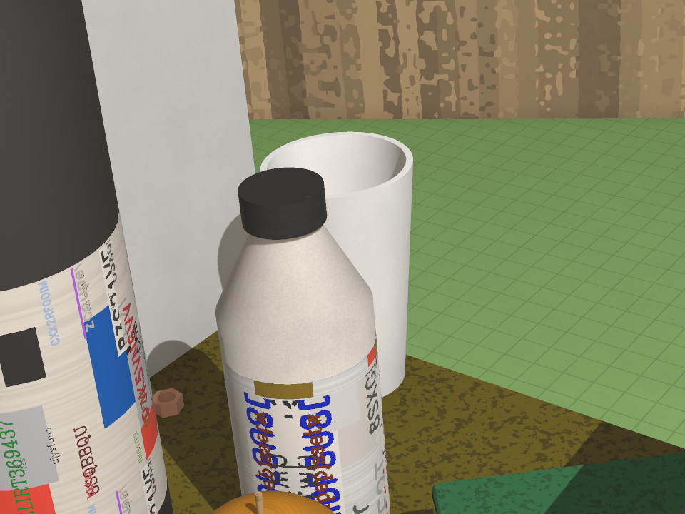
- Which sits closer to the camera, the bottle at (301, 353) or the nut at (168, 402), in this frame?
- the bottle
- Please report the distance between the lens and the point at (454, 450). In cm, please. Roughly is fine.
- approx. 59 cm
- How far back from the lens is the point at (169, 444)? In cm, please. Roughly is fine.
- approx. 61 cm
